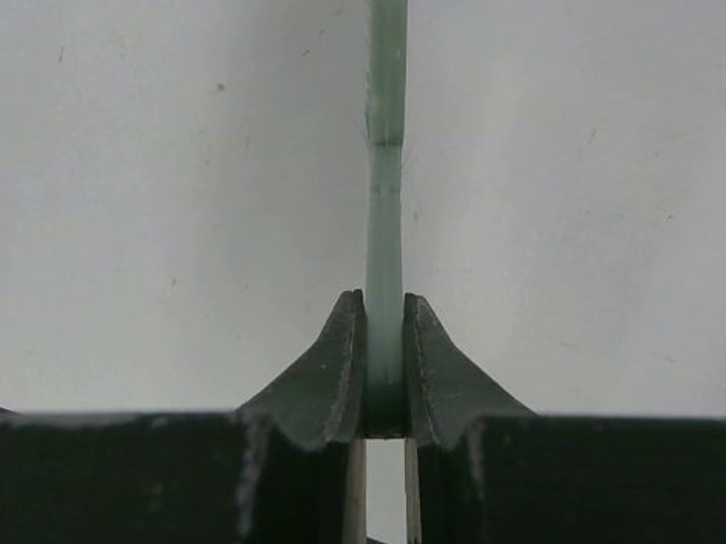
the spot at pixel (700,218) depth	350 millimetres
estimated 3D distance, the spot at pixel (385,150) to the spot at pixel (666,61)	271 millimetres
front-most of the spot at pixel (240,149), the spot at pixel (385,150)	The spot at pixel (385,150)
